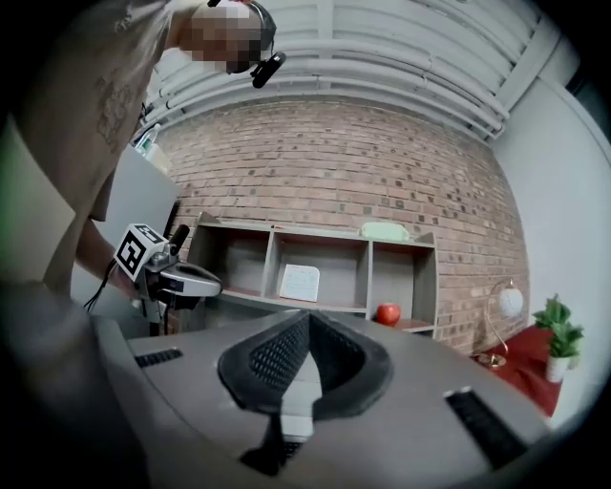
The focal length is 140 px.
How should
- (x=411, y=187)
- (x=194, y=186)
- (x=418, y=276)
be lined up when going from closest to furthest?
1. (x=418, y=276)
2. (x=411, y=187)
3. (x=194, y=186)

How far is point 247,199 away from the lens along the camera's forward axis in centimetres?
65.3

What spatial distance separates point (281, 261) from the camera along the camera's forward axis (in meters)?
0.558

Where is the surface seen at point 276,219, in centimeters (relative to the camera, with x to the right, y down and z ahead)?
(-14.0, -9.8, 61.6)

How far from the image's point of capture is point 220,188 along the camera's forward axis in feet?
2.249

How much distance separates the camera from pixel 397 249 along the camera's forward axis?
0.478 m

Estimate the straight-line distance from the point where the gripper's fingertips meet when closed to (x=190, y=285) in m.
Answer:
0.197

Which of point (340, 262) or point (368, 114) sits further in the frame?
point (368, 114)

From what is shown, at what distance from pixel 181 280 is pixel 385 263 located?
0.614 metres

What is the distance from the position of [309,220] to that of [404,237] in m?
0.369

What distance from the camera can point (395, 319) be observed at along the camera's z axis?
0.389 meters

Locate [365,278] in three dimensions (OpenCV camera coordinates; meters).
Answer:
(0.178, 0.116, 0.428)

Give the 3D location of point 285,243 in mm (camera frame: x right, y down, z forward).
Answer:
(-91, 6, 575)

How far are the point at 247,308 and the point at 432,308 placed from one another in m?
0.676

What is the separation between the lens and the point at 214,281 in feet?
0.734

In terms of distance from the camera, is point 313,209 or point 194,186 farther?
point 194,186

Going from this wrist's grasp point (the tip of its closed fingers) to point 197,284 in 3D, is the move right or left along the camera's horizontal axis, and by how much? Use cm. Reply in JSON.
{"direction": "left", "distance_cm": 17.2}

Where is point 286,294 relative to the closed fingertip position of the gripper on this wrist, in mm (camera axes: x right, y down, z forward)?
(-63, 118, 339)

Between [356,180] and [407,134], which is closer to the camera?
[356,180]

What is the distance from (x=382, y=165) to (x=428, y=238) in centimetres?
44.8

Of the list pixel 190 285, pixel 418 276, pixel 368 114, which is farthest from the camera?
pixel 368 114

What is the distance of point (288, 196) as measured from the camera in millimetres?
641

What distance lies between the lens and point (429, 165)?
2.136 feet

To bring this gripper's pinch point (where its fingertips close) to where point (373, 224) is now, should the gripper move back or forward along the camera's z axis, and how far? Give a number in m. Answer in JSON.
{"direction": "forward", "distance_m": 0.349}

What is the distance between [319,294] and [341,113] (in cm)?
114.6

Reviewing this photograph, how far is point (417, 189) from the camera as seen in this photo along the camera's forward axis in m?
0.615

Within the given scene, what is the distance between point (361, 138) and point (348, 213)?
51.4cm
